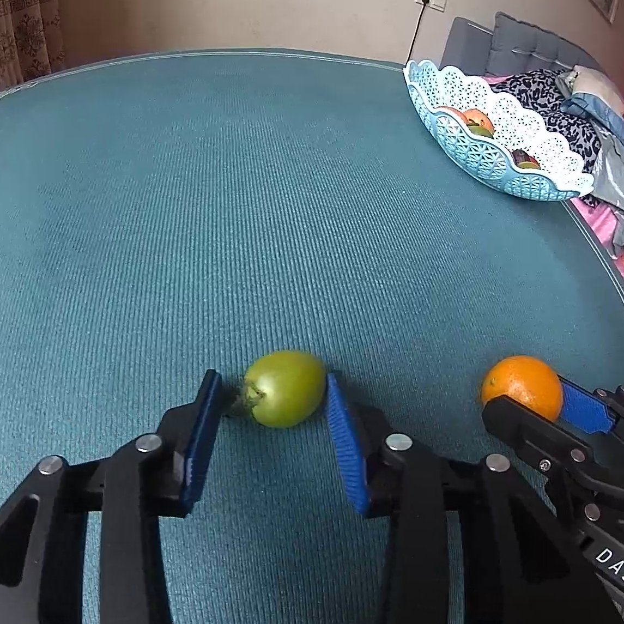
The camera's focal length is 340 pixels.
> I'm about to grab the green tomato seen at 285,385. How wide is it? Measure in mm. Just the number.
30
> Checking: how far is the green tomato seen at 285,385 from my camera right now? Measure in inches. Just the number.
4.4
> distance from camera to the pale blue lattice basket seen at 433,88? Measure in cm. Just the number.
28.6
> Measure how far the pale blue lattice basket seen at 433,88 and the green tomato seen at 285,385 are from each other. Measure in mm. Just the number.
360
